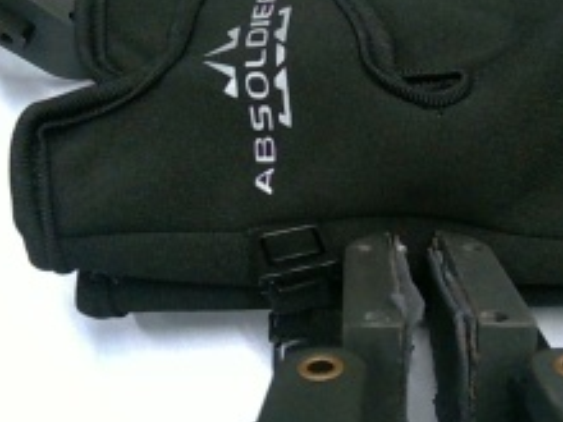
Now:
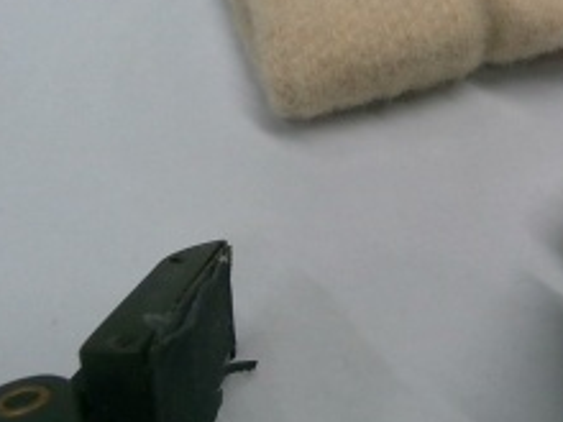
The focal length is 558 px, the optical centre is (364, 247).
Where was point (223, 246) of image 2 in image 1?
on the gripper
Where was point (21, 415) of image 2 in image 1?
on the gripper
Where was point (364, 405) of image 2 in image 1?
out of view
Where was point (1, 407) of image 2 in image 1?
on the gripper
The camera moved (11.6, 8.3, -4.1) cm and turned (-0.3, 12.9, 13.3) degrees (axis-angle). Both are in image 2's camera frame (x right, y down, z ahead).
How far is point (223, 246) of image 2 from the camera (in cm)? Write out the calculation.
Same point in image 1: it moves with the camera, so can't triangulate
Estimated depth ≈ 9.3 cm
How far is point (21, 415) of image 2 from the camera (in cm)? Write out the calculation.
Same point in image 1: it moves with the camera, so can't triangulate
Estimated depth ≈ 6.0 cm
